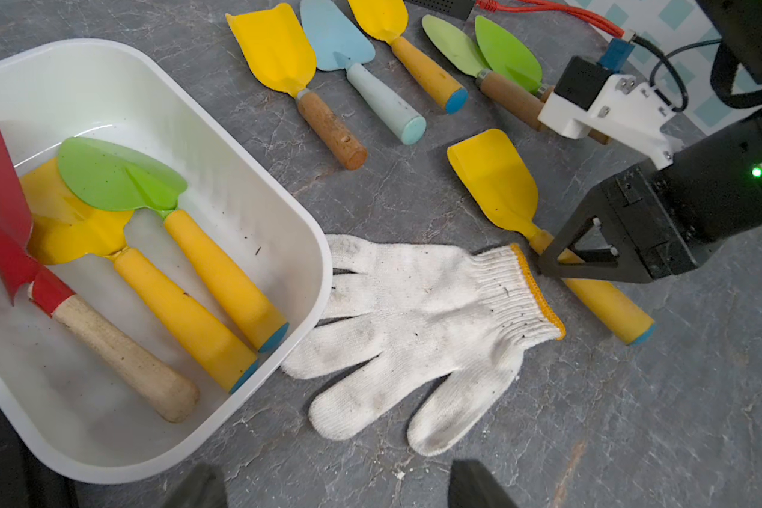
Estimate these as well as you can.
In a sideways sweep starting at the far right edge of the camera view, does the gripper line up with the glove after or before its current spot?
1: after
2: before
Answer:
2: before
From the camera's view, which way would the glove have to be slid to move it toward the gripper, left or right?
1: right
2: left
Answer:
2: left
